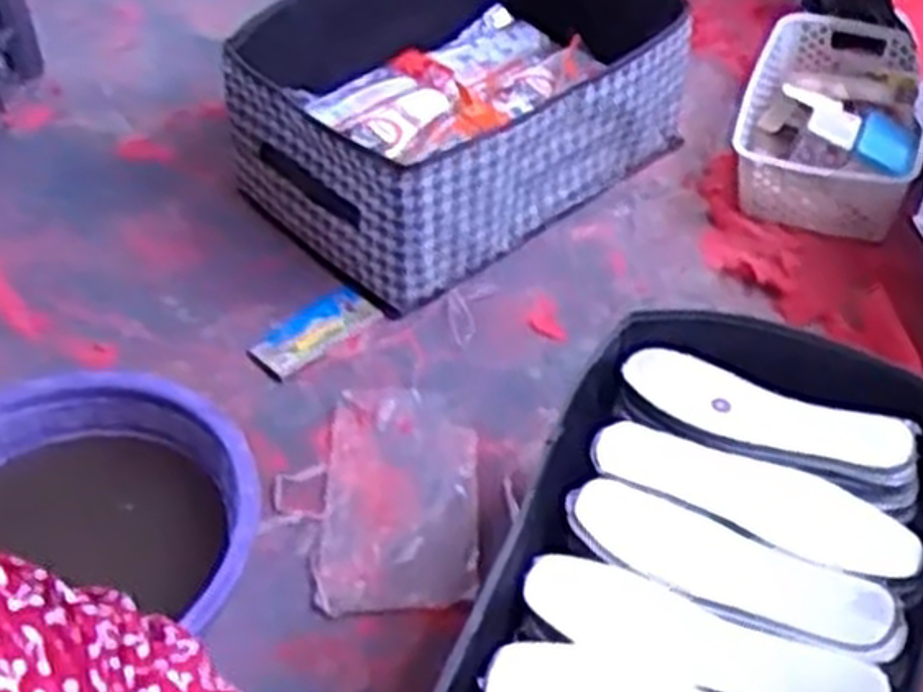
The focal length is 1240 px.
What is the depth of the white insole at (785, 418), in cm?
94.7
